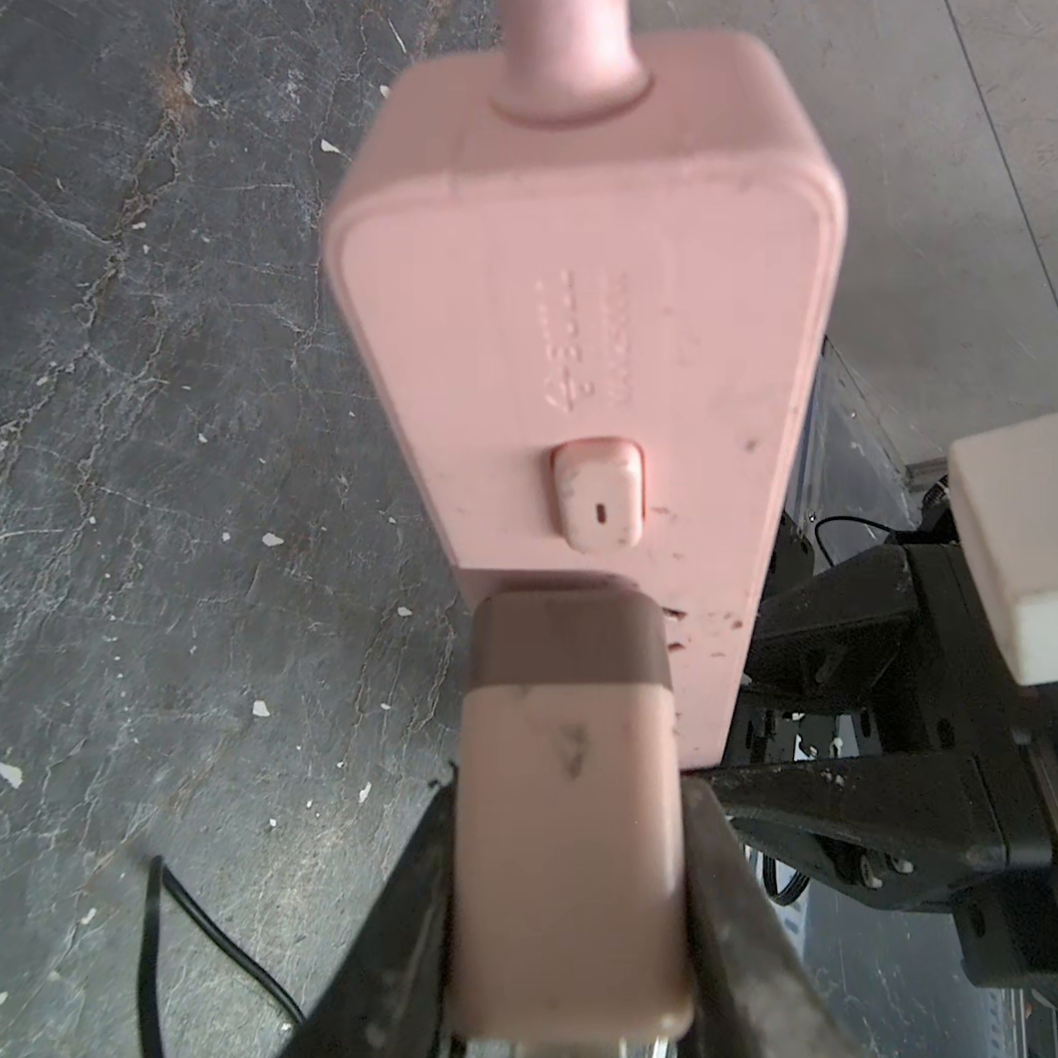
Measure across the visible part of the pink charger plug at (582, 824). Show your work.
True span ≈ 2.5 cm
Edges: (453, 824), (682, 824)
Span in the image = 682 − 453 = 229 px
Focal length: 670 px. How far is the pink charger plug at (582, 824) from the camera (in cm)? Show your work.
Distance from the camera = focal length × true span / span in the image = 670 × 2.5 / 229 = 7.3 cm
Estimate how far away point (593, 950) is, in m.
0.067
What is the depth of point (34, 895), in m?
0.165
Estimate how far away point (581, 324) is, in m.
0.057
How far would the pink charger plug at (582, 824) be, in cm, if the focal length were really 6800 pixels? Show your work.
Distance from the camera = focal length × true span / span in the image = 6800 × 2.5 / 229 = 74.2 cm
